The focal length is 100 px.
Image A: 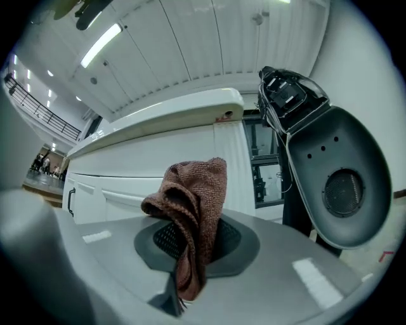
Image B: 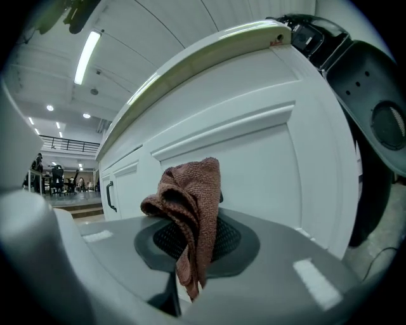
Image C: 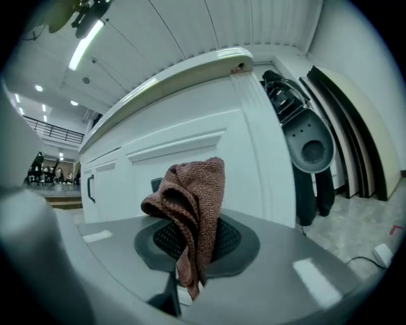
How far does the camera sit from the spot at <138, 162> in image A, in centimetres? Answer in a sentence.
That's 17.4 cm.
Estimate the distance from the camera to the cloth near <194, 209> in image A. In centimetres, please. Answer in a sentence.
It's about 7.6 cm away.
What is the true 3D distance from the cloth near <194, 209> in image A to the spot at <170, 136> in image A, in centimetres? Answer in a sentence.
I get 14.6 cm.
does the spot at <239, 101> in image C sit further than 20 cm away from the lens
No.
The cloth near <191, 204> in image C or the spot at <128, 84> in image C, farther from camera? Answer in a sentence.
The spot at <128, 84> in image C is further.
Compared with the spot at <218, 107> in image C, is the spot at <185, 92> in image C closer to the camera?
No.
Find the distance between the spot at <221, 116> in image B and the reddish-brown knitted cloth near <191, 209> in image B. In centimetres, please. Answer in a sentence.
I'd say 10.9 cm.
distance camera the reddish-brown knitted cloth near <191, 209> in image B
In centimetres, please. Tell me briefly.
About 7.7 cm from the camera.
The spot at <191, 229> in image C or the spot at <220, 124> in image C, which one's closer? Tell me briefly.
Should be the spot at <191, 229> in image C.
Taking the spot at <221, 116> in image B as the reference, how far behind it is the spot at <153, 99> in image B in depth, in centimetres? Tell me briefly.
Close to 7.7 cm.
